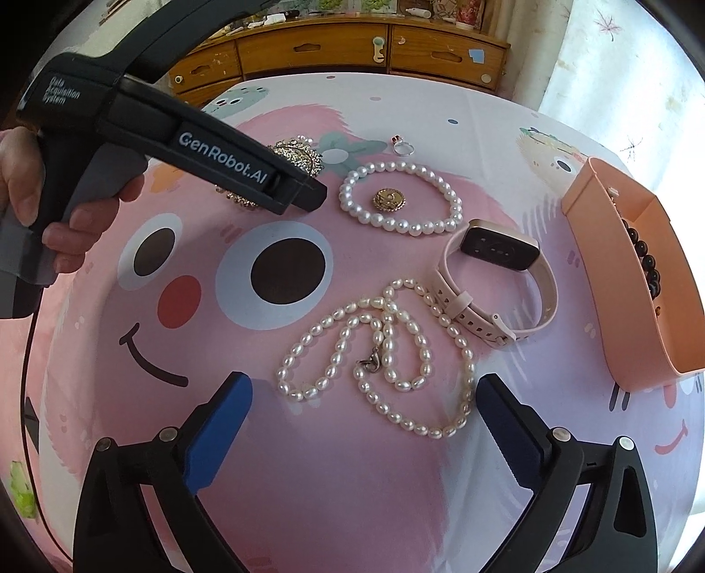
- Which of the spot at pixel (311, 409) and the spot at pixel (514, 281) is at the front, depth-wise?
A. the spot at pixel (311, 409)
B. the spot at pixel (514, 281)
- A
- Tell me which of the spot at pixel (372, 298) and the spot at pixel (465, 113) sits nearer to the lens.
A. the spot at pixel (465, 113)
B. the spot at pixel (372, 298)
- B
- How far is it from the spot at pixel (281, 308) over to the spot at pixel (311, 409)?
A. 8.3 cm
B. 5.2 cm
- B
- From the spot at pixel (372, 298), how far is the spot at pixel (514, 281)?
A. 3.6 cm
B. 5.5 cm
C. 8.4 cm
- C
